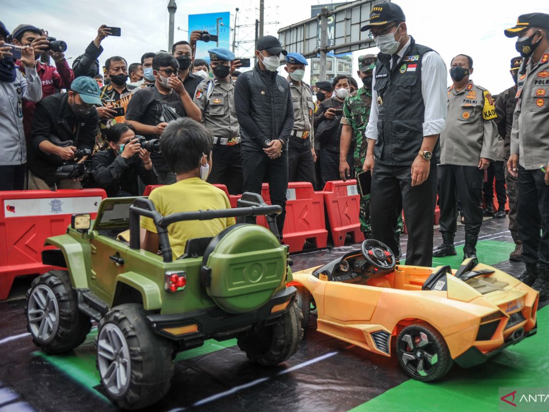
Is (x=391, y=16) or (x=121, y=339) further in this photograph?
(x=391, y=16)

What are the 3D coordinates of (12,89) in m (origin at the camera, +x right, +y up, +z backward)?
(-2.60, 1.16, -4.85)

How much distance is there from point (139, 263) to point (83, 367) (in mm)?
920

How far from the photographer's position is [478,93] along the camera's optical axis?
19.4 ft

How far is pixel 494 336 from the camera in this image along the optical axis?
264cm

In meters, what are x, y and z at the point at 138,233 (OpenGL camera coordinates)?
(-0.75, -0.15, -2.66)

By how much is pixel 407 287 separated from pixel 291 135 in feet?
12.4

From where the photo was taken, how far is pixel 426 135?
3791 millimetres

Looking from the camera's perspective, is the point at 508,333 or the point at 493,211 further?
the point at 493,211

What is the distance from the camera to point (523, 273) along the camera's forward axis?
16.9 feet

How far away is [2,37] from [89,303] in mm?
3368

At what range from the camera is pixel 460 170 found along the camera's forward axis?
5850mm

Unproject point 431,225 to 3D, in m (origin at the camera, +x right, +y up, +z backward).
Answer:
(1.30, -0.16, -3.96)

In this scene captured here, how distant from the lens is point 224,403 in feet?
8.40

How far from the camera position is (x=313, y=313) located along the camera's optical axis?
3.92 metres

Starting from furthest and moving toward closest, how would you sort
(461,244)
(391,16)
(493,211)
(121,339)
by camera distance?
(493,211) → (461,244) → (391,16) → (121,339)

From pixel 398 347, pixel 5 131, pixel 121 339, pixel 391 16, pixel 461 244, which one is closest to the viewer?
pixel 121 339

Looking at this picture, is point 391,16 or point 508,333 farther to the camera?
point 391,16

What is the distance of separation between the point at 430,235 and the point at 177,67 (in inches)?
139

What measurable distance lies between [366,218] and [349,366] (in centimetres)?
366

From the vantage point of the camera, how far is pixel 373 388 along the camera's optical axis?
273 centimetres

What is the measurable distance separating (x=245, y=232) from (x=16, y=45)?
4244mm

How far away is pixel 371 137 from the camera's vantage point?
14.5 feet
